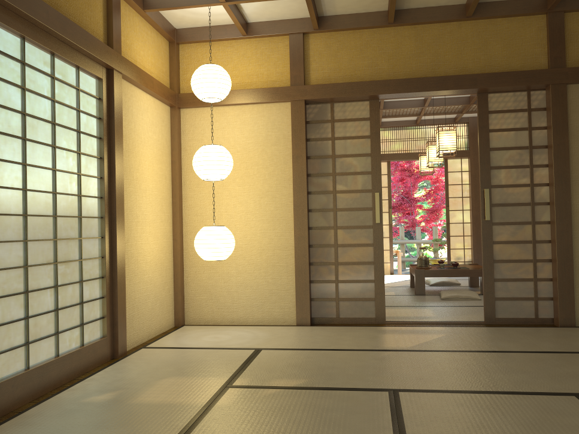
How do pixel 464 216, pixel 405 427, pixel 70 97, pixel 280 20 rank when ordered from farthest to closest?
pixel 464 216
pixel 280 20
pixel 70 97
pixel 405 427

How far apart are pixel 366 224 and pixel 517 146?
1617mm

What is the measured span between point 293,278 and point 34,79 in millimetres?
2982

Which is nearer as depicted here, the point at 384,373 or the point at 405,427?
the point at 405,427

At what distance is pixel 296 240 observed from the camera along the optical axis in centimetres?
524

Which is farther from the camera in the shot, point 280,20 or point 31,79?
point 280,20

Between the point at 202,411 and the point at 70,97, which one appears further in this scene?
the point at 70,97

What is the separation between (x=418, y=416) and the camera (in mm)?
2653

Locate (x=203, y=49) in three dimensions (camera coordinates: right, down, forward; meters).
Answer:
(-0.88, -1.72, 5.46)

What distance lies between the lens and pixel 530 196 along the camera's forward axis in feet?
16.7

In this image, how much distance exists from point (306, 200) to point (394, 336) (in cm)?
154

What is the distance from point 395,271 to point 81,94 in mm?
9676

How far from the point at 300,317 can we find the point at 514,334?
6.34 feet

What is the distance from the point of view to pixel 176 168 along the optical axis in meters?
5.38

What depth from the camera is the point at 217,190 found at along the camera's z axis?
542 centimetres

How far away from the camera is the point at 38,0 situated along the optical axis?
10.3 ft

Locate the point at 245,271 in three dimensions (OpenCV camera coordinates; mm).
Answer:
(-441, 550, 5356)

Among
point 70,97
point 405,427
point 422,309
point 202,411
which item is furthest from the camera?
point 422,309

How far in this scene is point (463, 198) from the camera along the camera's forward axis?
10.3 meters

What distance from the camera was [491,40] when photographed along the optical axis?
5.04 meters

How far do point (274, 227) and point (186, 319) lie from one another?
1.32 metres

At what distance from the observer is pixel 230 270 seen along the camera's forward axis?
5.38m

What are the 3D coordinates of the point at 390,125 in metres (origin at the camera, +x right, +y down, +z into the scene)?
(1.96, -1.79, 10.36)
